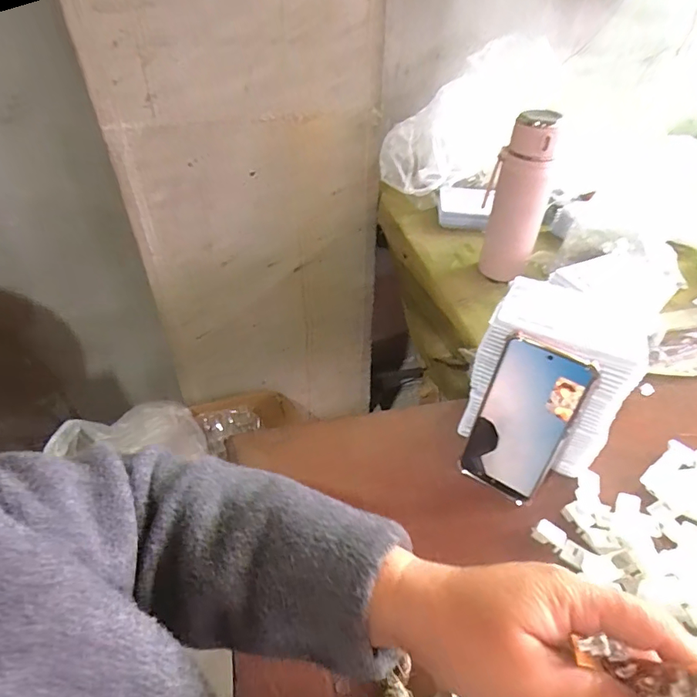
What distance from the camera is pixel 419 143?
87.0 centimetres

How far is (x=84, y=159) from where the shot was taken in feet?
2.708

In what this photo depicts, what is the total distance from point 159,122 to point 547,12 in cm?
97.1

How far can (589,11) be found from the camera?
3.529ft

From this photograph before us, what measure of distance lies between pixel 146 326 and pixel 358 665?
3.919 feet

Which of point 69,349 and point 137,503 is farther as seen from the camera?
point 69,349

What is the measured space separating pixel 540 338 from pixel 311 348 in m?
0.721

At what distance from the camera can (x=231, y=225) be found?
0.869 meters

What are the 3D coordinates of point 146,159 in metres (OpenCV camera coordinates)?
(-0.321, -0.300, 0.742)

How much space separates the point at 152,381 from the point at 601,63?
151.0 centimetres

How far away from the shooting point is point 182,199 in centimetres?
80.4

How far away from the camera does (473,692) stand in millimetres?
197

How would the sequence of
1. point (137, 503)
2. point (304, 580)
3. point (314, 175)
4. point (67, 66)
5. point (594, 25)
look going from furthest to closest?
point (594, 25) → point (314, 175) → point (67, 66) → point (137, 503) → point (304, 580)

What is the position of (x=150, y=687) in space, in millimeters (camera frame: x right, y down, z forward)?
(-85, 146, 201)

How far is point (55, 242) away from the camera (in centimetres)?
104.3

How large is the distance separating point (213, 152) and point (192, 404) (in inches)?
22.99

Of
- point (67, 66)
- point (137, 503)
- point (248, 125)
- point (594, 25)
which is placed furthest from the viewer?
point (594, 25)

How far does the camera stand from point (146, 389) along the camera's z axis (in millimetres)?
1511

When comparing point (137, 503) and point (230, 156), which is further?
point (230, 156)

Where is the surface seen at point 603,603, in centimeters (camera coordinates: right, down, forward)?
(11.0, 11.0, 20.1)

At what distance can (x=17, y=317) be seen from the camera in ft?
3.539

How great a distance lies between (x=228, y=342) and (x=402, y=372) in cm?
67.3

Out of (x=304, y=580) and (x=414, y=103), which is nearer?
(x=304, y=580)
